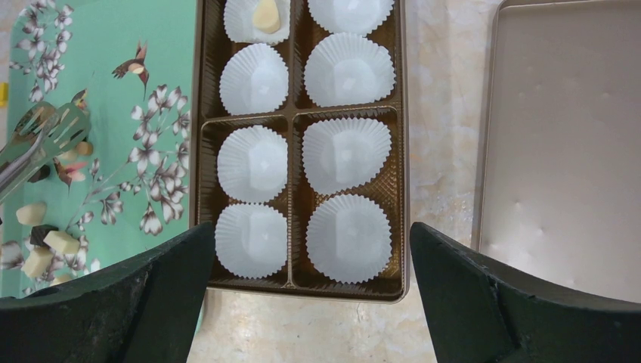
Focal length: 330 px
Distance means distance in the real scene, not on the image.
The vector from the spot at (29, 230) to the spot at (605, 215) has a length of 651 mm.
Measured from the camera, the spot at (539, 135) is 280 mm away.
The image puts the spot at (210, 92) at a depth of 331 mm.
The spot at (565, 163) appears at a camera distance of 273 mm.
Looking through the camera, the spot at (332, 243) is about 316 mm away.
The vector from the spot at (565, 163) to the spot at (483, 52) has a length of 121 mm.
